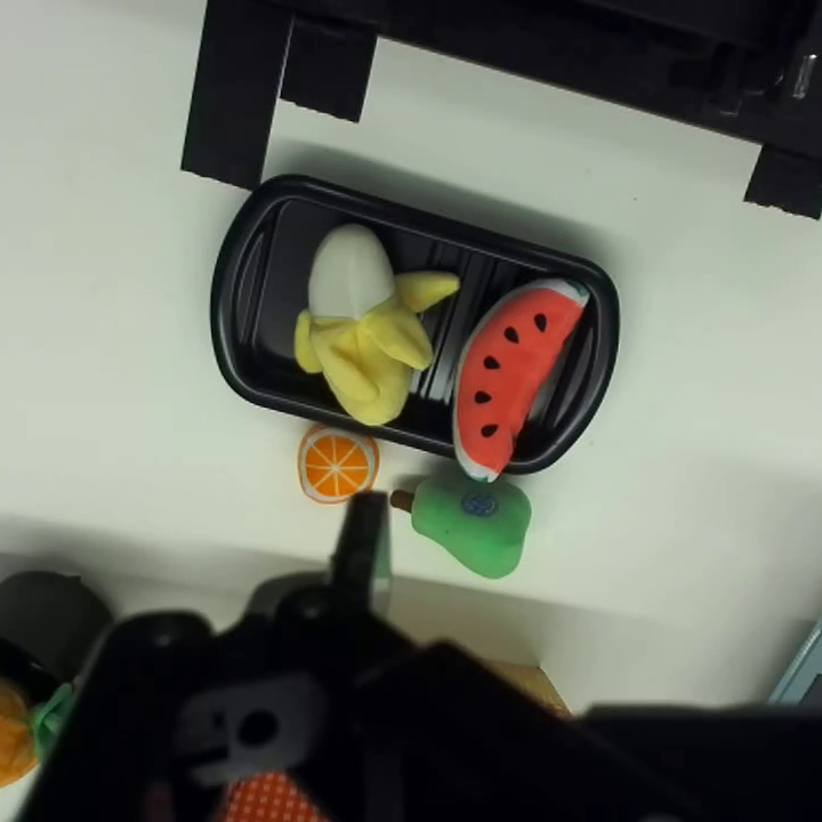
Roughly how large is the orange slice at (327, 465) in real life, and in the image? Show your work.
Actual span: about 5.3 cm
Endpoints: (298, 458), (375, 477)
Span in the image = sqrt((375 - 298)^2 + (477 - 458)^2) = 79 px
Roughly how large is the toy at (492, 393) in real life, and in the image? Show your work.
Actual span: about 12.8 cm
Endpoints: (459, 462), (548, 278)
Span in the image = sqrt((548 - 459)^2 + (462 - 278)^2) = 204 px
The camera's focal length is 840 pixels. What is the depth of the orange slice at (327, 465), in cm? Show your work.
Depth = focal length * actual span / span in the image = 840 * 5.3 / 79 = 56.4 cm
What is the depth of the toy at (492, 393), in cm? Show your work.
Depth = focal length * actual span / span in the image = 840 * 12.8 / 204 = 52.7 cm
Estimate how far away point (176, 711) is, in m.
0.094
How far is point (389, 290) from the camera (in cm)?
51.4
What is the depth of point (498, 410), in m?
0.524
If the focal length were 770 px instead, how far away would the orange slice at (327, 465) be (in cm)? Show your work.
Depth = focal length * actual span / span in the image = 770 * 5.3 / 79 = 51.7 cm
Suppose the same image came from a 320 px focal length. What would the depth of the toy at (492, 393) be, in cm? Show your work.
Depth = focal length * actual span / span in the image = 320 * 12.8 / 204 = 20.1 cm
